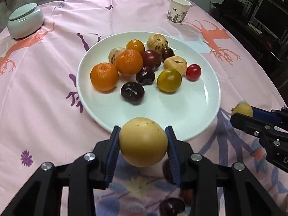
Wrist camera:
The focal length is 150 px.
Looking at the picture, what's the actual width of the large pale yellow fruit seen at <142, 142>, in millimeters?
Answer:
34 millimeters
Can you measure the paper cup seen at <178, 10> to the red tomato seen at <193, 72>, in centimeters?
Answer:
25 centimeters
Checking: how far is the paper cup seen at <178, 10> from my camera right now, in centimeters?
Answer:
39 centimeters
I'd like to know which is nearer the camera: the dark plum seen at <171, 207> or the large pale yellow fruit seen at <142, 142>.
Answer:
the large pale yellow fruit
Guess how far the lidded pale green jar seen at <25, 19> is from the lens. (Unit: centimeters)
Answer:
30 centimeters
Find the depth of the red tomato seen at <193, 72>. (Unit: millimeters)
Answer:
269 millimeters
